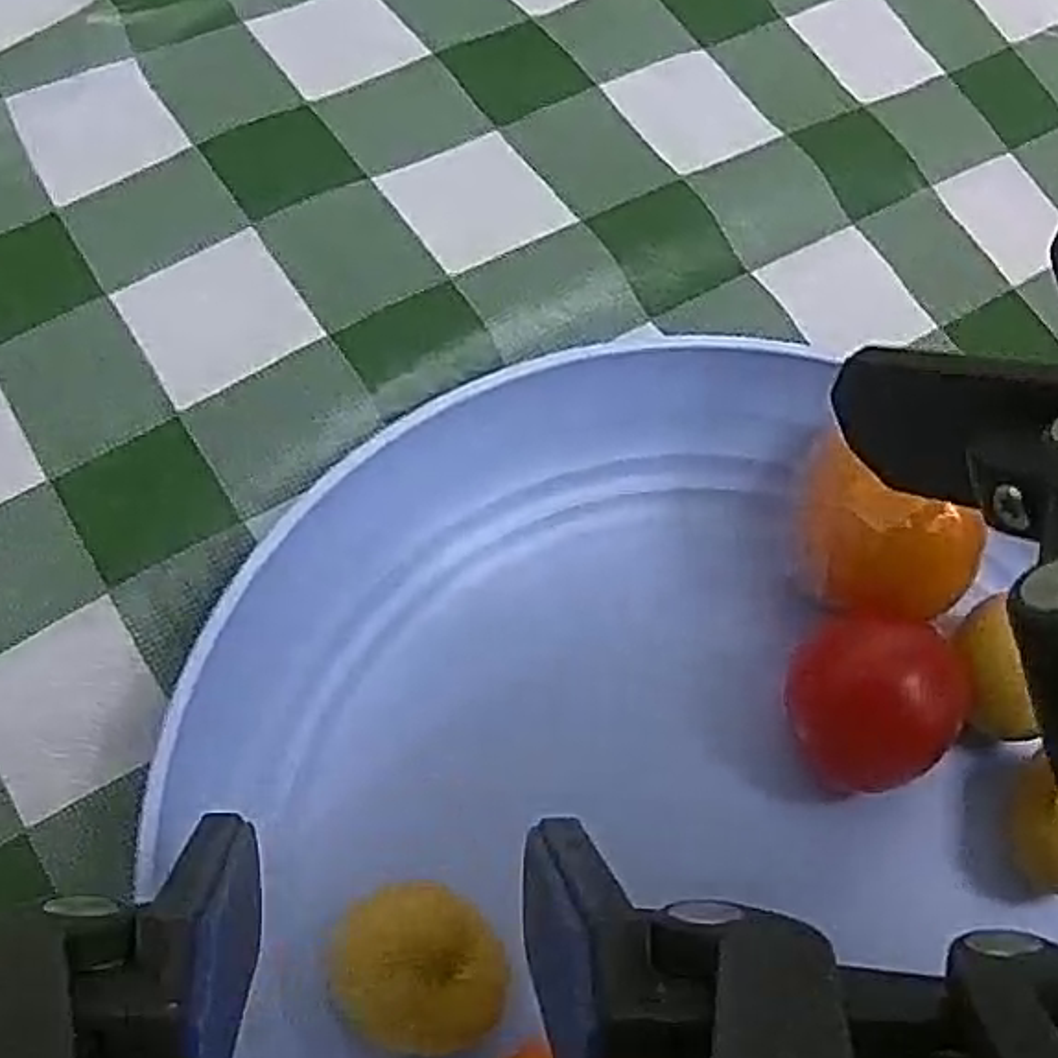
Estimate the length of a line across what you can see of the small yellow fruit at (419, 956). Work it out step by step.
Actual size ≈ 2.7 cm
Opposite edges: (419, 881), (419, 1055)
Size in pixels = 1055 - 881 = 174 px
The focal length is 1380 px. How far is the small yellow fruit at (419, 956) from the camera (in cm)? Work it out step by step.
Depth = focal length · actual size / size in pixels = 1380 · 2.7 / 174 = 21.4 cm
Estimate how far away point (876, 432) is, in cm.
16.4
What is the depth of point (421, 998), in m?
0.198
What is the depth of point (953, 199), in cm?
30.8
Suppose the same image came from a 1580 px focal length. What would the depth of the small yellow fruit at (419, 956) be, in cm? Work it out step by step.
Depth = focal length · actual size / size in pixels = 1580 · 2.7 / 174 = 24.5 cm
